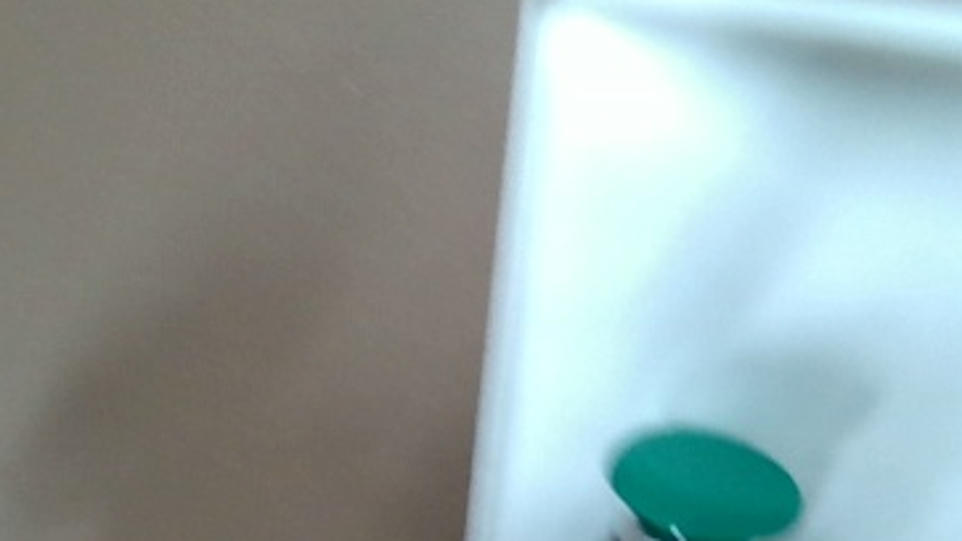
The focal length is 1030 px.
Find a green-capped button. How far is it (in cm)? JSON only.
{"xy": [711, 494], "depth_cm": 21.5}
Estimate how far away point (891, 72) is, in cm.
25.8
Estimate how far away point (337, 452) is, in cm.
30.8
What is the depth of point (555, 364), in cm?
29.2
